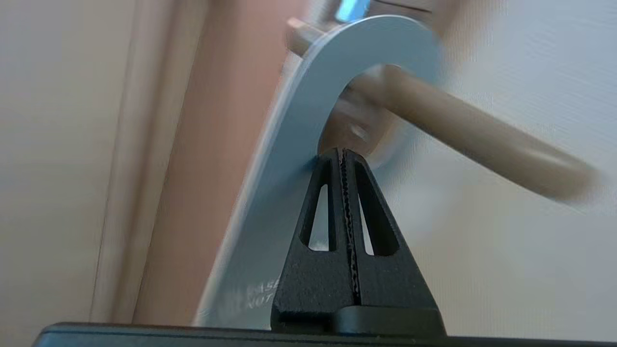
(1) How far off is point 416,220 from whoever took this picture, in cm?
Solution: 18.2 centimeters.
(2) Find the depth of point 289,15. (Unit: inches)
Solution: 13.7 inches.
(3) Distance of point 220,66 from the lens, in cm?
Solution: 47.5 centimeters.
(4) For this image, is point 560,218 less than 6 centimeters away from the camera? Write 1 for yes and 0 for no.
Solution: 0
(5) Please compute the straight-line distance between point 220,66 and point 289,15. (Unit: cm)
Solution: 17.1 centimeters.
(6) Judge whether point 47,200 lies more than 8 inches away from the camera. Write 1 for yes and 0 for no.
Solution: 1
